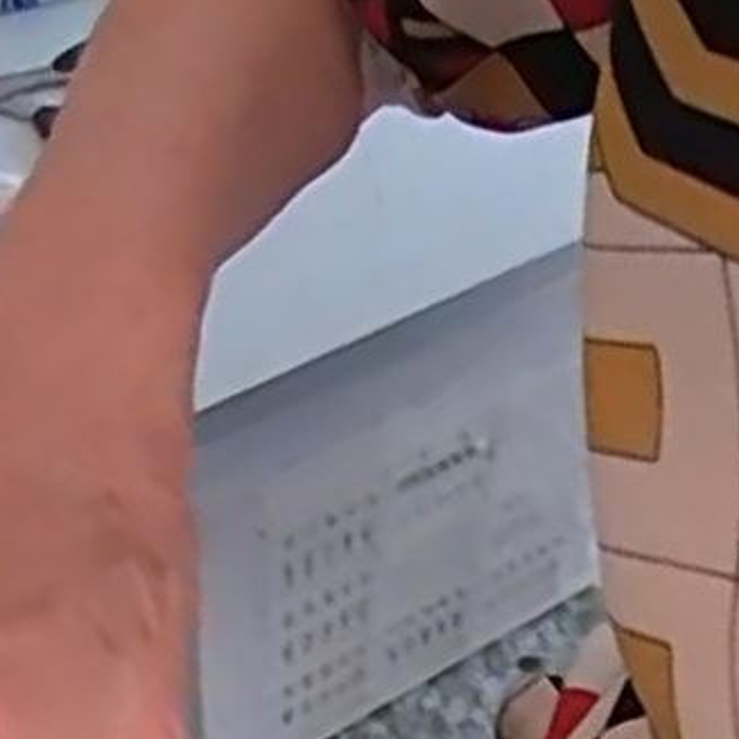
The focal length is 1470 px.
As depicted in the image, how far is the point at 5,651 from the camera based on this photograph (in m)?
0.196

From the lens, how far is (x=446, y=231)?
542 millimetres

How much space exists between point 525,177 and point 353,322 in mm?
87

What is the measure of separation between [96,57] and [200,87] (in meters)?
0.032

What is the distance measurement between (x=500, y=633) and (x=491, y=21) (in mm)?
976

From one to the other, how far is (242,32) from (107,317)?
3.88 inches

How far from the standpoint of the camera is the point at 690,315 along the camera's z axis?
25.9cm

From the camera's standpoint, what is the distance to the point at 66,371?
25.0 cm

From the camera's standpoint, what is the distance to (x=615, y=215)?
27.1 cm

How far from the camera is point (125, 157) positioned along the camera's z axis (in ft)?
0.959

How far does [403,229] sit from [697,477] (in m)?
0.281

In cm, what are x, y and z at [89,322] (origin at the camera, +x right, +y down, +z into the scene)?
(-5.0, -0.8, 25.7)

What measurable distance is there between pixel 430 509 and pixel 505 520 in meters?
0.147

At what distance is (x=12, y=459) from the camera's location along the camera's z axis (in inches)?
9.14

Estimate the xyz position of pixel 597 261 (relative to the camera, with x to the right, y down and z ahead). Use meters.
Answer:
(0.042, -0.020, 0.277)

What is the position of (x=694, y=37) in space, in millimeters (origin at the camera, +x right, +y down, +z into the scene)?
(54, -55, 246)

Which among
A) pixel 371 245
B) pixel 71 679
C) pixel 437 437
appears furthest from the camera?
pixel 437 437

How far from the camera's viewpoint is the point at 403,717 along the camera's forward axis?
4.055ft

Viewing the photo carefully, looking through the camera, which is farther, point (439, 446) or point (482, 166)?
point (439, 446)

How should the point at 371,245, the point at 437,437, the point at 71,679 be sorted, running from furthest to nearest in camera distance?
the point at 437,437 > the point at 371,245 > the point at 71,679

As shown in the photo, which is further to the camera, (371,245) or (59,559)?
(371,245)

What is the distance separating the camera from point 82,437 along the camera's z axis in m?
0.239
